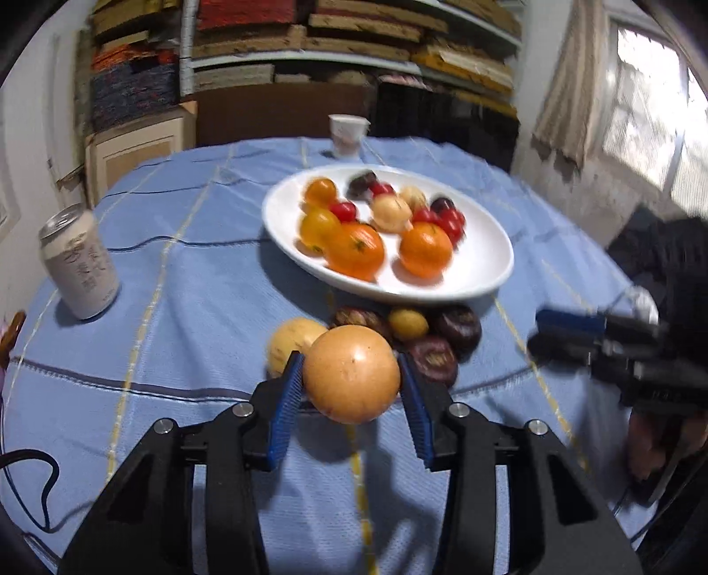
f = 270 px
Applying a synthetic depth-of-field filter focused right near the lens, which would lose more detail, the white paper cup or the small yellow-brown round fruit at (350, 370)?
The white paper cup.
If the image were displayed upside down on a monitor, which of the white paper cup or the small yellow-brown round fruit at (350, 370) would a viewer see further down the screen?
The white paper cup.
If a sonar at the camera pinged, whose echo would come back last, the white paper cup or the small yellow-brown round fruit at (350, 370)?
The white paper cup.
Trimming the image from the top edge downward, which of the small yellow-brown round fruit at (350, 370) or the white paper cup stays visible longer?
The small yellow-brown round fruit.
